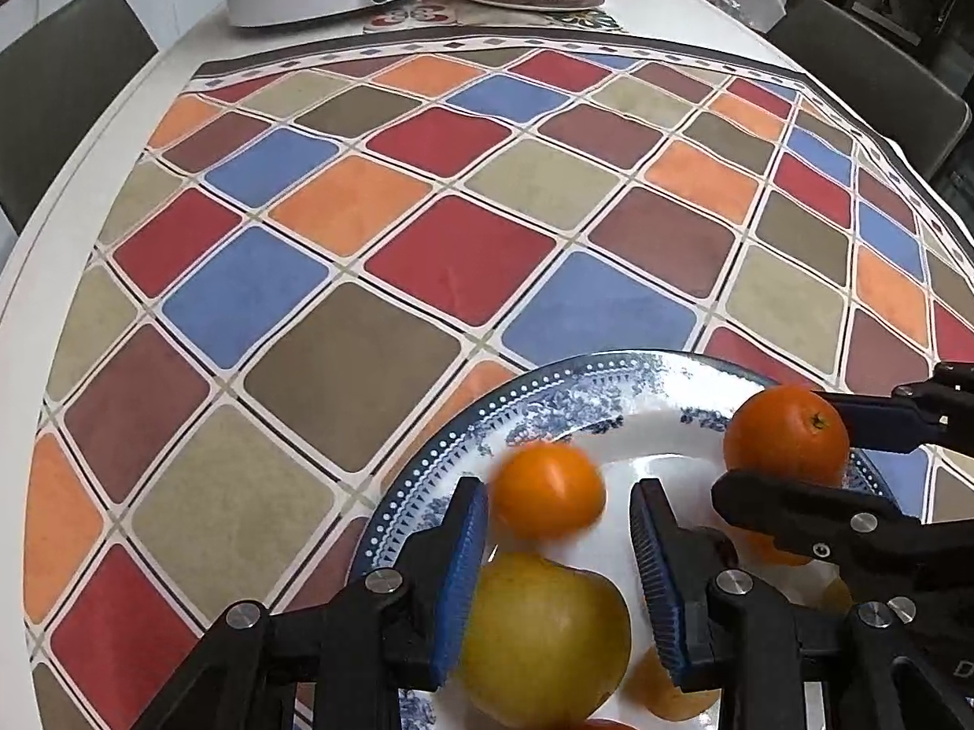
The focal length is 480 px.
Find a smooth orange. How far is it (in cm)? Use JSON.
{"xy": [548, 489], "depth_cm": 14.1}
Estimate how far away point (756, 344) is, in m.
0.22
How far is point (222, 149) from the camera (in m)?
0.24
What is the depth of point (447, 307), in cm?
19.8
